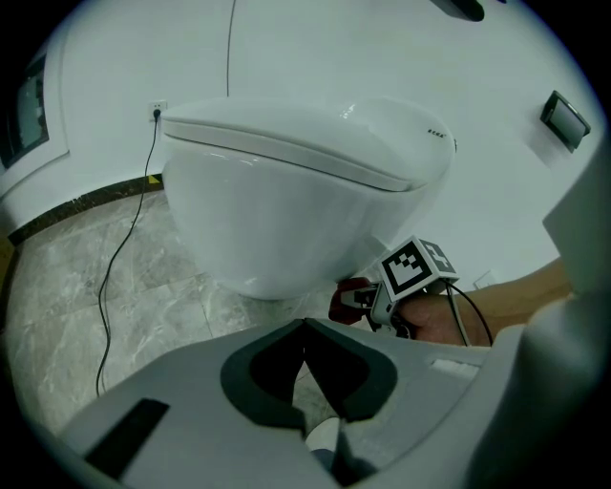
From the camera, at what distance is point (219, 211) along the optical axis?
0.430ft

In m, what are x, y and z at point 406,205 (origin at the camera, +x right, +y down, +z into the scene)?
(0.167, -0.065, 0.204)

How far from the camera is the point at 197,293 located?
0.36 metres

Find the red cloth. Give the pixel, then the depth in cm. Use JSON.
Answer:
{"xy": [337, 308], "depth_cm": 27.6}

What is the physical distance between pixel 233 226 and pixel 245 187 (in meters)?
0.05

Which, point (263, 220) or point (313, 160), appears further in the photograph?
point (263, 220)

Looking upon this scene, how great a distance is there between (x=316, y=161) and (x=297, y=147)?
0.02 m

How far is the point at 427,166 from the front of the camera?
237 mm

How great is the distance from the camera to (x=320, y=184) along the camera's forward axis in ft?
0.38

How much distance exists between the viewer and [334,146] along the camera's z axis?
10.3cm

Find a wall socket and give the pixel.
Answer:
(158,113)

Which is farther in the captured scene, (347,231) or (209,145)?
(347,231)

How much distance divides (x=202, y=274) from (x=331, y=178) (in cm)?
48.1

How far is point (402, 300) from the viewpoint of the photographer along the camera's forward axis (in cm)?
15.0

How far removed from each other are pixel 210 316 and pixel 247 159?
422 mm

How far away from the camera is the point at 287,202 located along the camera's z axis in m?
0.12

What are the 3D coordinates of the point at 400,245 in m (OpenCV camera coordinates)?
(0.127, 0.001, 0.171)

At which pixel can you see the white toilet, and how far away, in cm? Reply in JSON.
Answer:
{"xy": [285, 190], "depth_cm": 11.3}

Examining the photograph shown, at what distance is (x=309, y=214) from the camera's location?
0.14 metres

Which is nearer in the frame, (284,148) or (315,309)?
(284,148)
